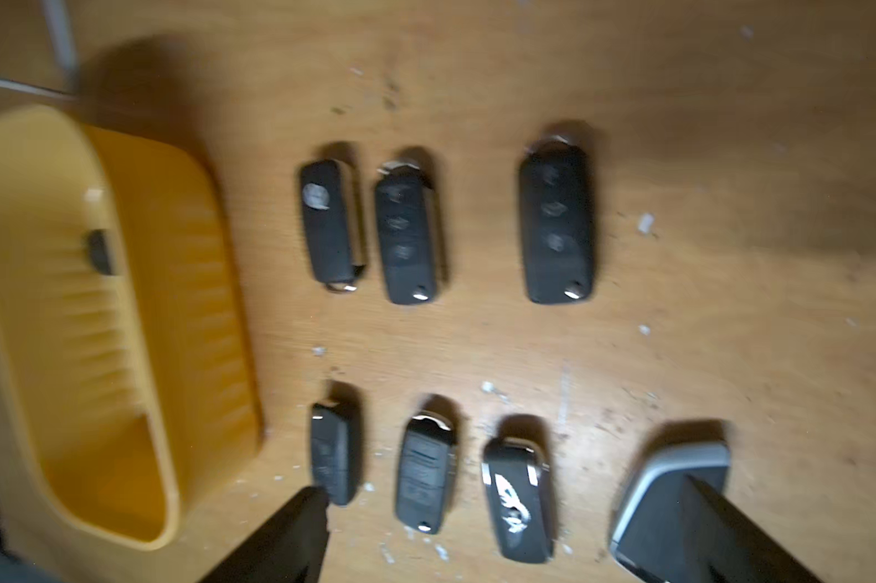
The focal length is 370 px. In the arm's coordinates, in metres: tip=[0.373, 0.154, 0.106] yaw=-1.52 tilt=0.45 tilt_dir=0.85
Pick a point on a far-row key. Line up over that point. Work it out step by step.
Far-row key: at (557, 227)
Going straight down, the gripper lands at: (560, 368)
Gap right in the picture ≈ 0.000 m
Gap up in the picture ≈ 0.066 m
Picture right, in the arm's axes = (cos(yaw), sin(yaw)) = (cos(-1.52), sin(-1.52)) = (0.051, -0.999)
Picture up, in the arm's axes = (-sin(yaw), cos(yaw)) = (0.999, 0.051)
Move = gap right × picture right + gap up × picture up = 0.000 × (0.051, -0.999) + 0.066 × (0.999, 0.051) = (0.066, 0.003) m
New position = tip + move = (0.373, 0.154) + (0.066, 0.003) = (0.439, 0.157) m
Distance to move = √(0.066² + 0.003²) = 0.066 m
Lined up to begin with (within 0.02 m)? 0.066 ≥ 0.02, so no
